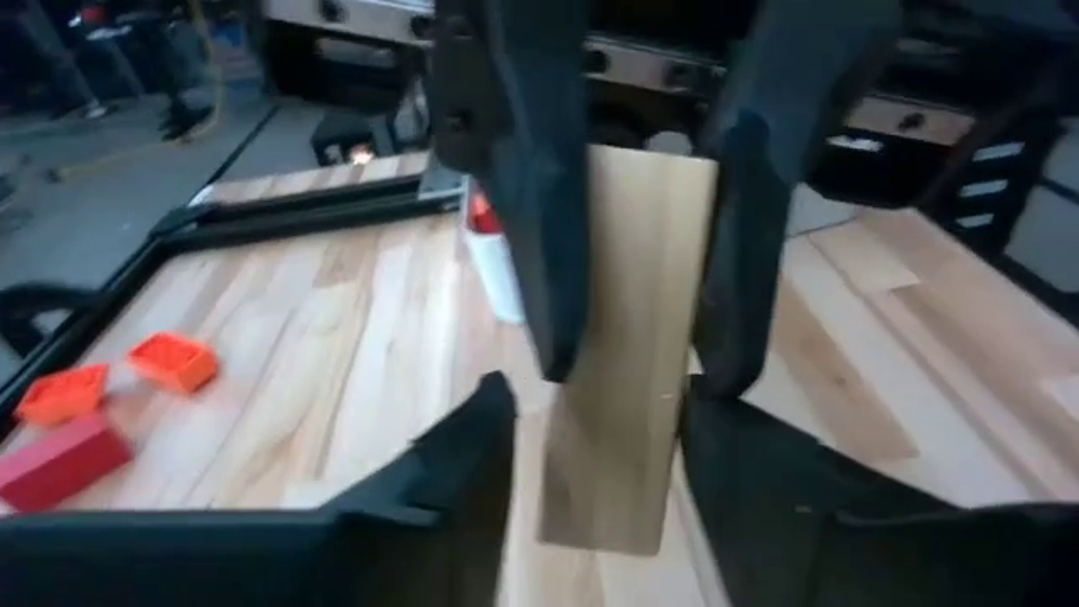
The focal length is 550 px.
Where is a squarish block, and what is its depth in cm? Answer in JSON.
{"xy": [80, 452], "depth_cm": 33.2}
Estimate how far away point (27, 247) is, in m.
2.757
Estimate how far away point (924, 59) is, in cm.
12.9
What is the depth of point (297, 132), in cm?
359.2
